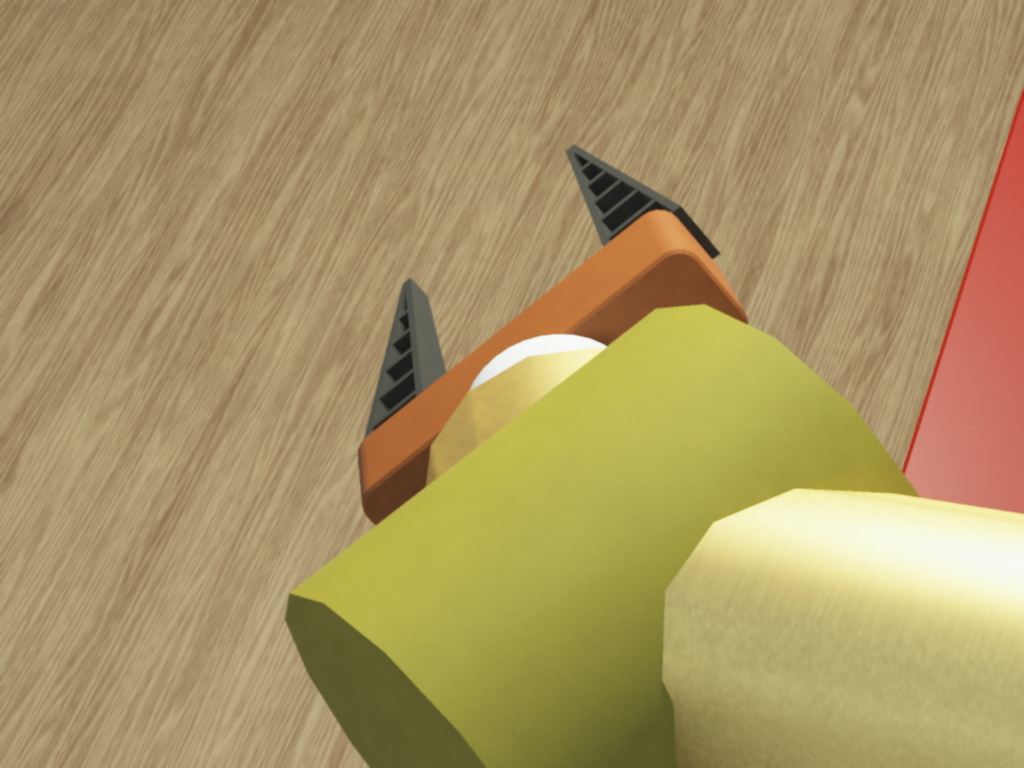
The scene depth at pixel x=739, y=157 is 2258 millimeters.
The camera sees pixel x=725, y=262 at a depth of 2181 millimeters.
When pixel x=375, y=753 and pixel x=999, y=505 are compared by camera distance, the farther is pixel x=999, y=505.
From the viewpoint of this photo, pixel x=763, y=659 is 390 millimeters away.
Pixel x=768, y=541 sits 403 millimeters from the camera.
